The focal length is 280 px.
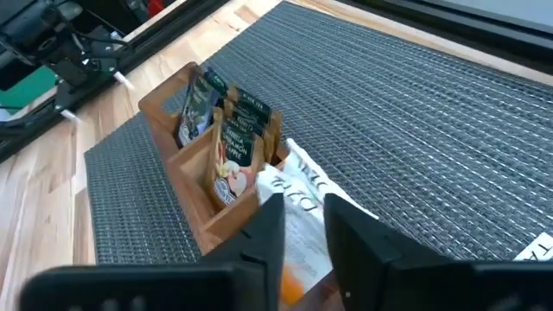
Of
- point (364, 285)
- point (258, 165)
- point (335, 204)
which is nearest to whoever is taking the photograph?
point (364, 285)

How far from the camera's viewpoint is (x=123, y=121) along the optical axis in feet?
1.311

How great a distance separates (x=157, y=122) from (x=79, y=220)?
14.8 cm

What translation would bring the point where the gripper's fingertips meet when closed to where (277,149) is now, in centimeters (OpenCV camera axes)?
(-1.2, -2.2, 6.7)

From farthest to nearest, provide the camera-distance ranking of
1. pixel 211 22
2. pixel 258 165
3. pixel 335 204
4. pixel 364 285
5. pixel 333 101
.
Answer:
1. pixel 211 22
2. pixel 333 101
3. pixel 258 165
4. pixel 335 204
5. pixel 364 285

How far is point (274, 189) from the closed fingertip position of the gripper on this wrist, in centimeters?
5.2

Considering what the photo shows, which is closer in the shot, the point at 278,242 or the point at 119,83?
the point at 278,242

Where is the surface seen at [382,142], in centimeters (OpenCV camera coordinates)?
(7.9, -1.0, 21.6)

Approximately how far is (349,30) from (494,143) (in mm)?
197

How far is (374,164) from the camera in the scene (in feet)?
0.683

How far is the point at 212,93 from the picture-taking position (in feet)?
0.776

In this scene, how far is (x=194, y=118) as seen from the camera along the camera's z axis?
0.826ft

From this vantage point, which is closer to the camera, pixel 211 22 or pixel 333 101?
pixel 333 101

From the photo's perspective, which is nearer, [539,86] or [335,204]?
[335,204]

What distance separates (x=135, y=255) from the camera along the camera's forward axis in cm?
24.7

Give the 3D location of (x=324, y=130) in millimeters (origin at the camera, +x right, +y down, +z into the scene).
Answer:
(39, -23, 246)

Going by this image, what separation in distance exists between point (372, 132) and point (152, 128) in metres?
0.200

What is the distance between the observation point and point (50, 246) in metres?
0.299

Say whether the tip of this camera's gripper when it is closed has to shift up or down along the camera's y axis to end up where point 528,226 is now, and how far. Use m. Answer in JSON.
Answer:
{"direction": "down", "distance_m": 0.020}

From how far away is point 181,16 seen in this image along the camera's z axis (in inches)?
19.77

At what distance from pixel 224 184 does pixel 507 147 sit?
0.192m

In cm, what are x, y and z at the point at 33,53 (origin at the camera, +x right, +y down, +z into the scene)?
(-36.6, -15.1, 41.1)

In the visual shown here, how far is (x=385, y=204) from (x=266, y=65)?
8.89 inches

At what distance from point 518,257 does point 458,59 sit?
0.533 ft

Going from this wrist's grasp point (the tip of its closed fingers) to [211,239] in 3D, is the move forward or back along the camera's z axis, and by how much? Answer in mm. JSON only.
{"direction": "forward", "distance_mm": 63}

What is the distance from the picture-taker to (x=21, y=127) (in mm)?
472

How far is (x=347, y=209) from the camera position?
0.088 metres
